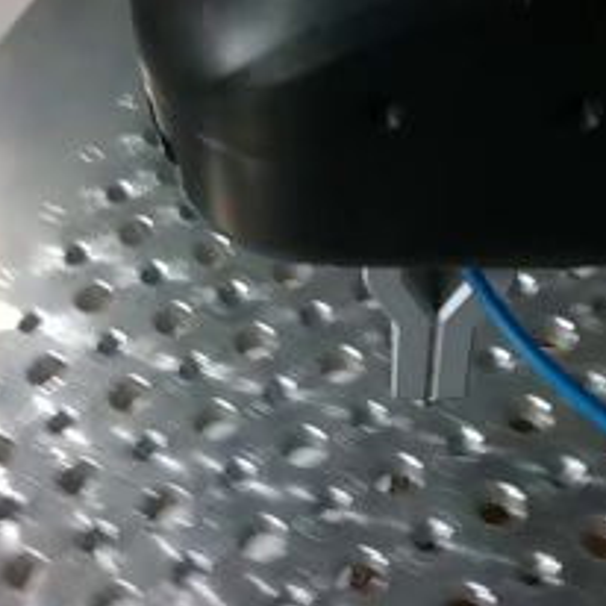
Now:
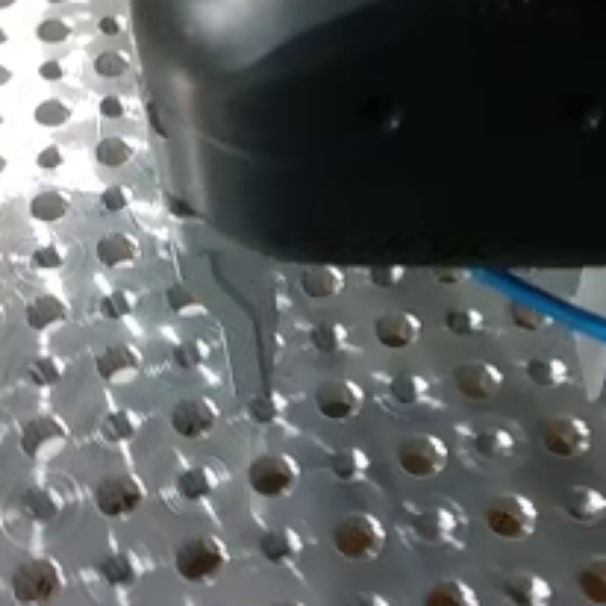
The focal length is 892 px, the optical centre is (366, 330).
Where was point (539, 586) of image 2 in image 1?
out of view
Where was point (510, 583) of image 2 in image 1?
out of view
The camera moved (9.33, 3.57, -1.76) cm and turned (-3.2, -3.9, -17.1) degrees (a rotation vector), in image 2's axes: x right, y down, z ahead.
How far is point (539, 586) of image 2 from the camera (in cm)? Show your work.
In image 1: out of view, so can't triangulate
Depth ≈ 15.9 cm
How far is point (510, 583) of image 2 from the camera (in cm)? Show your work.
In image 1: out of view, so can't triangulate
Depth ≈ 15.9 cm
